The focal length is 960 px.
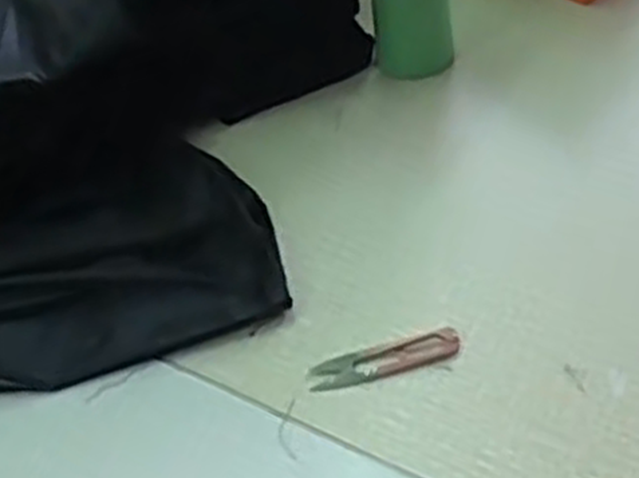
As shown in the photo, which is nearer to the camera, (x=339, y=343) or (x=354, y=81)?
(x=339, y=343)

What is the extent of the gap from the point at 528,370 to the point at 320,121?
30.1 centimetres

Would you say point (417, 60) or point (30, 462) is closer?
point (30, 462)

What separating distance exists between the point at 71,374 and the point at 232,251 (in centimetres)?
14.0

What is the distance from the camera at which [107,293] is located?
2.373 ft

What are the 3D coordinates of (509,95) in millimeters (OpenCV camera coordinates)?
(179, -134, 883)

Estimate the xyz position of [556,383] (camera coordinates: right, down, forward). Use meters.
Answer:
(0.157, 0.095, 0.638)

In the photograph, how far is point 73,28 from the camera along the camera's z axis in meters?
0.75

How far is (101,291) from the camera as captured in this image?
0.72m

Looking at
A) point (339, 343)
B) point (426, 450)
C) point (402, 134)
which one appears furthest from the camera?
point (402, 134)

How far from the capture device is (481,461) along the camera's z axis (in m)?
0.61

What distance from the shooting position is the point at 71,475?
0.64m

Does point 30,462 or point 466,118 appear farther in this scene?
point 466,118

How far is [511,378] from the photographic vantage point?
64.3cm

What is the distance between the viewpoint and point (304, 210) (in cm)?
76.3

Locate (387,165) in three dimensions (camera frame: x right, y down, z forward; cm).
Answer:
(5.8, -6.2, 80.9)

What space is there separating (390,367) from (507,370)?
3.09 inches

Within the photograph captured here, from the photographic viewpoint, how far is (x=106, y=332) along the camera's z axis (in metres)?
0.70

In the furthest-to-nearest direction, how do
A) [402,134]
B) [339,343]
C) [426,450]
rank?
[402,134], [339,343], [426,450]

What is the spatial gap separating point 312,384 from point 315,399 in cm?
1.3

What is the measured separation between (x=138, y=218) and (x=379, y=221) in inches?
7.45

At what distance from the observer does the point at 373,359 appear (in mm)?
665

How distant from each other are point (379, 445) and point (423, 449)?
0.03 metres
